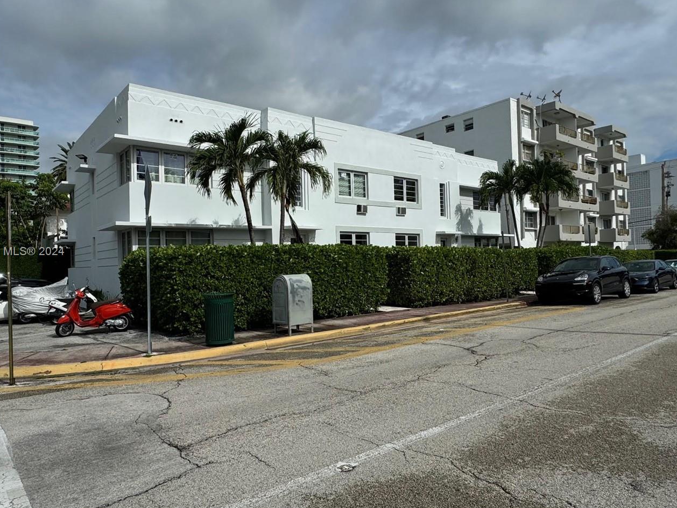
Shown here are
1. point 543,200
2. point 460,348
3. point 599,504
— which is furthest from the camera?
point 543,200

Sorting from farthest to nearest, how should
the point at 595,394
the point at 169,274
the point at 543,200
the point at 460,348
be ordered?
1. the point at 543,200
2. the point at 169,274
3. the point at 460,348
4. the point at 595,394

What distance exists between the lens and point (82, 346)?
1100cm

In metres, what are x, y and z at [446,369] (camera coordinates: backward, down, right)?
(-7.91, 1.80, 1.68)

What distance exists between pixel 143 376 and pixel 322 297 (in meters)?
7.18

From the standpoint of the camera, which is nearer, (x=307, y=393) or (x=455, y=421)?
(x=455, y=421)

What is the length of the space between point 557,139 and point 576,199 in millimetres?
6053

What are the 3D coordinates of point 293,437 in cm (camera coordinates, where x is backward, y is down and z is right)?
(-494, 181, -45)

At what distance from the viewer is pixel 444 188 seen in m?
28.8

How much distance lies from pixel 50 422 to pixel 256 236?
593 inches

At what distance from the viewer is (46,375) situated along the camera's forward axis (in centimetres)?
867

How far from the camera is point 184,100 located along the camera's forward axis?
18541mm

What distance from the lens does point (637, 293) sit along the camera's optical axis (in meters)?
23.6

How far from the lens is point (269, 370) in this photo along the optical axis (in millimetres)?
8287

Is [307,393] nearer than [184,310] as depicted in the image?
Yes

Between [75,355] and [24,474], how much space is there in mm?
6291

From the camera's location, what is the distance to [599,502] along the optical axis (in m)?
3.59

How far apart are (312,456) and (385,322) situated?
33.1ft

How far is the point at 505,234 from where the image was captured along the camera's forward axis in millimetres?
35034

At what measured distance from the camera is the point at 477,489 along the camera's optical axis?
3773 millimetres

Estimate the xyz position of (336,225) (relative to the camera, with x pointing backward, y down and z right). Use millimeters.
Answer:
(-22973, -1321, -102)

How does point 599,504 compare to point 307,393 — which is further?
point 307,393

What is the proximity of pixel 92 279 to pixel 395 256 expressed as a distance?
1347 cm
